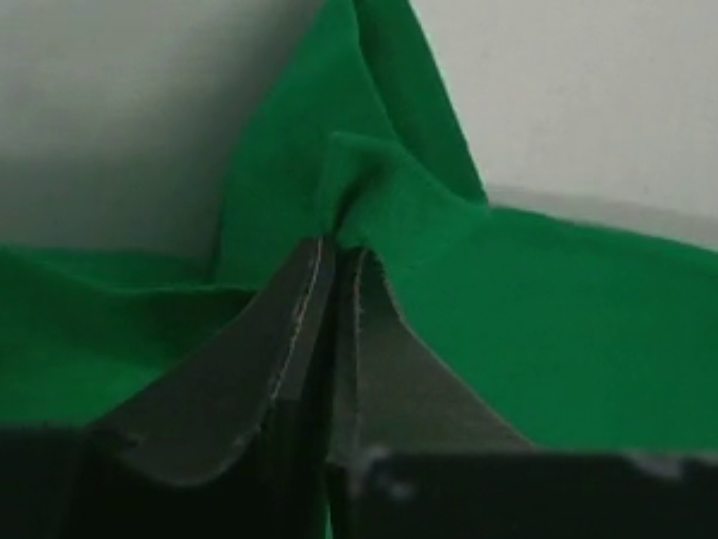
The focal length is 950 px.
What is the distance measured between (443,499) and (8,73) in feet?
0.678

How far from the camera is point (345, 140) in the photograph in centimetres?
15.3

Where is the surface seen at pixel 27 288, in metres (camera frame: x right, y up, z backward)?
(-0.075, -0.004, -0.214)

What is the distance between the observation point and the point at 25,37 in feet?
0.704

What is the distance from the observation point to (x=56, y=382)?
23.4 cm

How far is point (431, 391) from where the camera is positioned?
89mm

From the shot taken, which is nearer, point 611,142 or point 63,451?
point 63,451

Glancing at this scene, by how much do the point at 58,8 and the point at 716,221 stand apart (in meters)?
0.314

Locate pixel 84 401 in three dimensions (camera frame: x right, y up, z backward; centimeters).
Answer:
(-6.8, -3.2, -24.0)

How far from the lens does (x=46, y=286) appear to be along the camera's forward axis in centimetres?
21.6

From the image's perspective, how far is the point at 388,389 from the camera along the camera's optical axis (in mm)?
90

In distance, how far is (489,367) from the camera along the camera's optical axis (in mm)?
338

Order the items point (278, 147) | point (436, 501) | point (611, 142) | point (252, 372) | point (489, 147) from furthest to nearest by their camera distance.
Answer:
point (611, 142) > point (489, 147) > point (278, 147) > point (252, 372) > point (436, 501)

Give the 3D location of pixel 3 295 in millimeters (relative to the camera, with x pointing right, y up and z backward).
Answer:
(-80, -6, -213)

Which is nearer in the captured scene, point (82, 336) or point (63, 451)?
point (63, 451)

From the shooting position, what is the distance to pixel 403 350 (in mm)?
101

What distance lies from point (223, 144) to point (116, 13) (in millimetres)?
46

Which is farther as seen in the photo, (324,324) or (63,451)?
(324,324)

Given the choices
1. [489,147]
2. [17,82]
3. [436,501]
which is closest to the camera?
[436,501]

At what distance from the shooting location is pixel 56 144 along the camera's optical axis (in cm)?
22.5

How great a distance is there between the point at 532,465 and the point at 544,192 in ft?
1.047

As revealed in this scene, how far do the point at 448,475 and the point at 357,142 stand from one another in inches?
4.85

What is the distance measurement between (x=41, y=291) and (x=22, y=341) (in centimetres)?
1.7
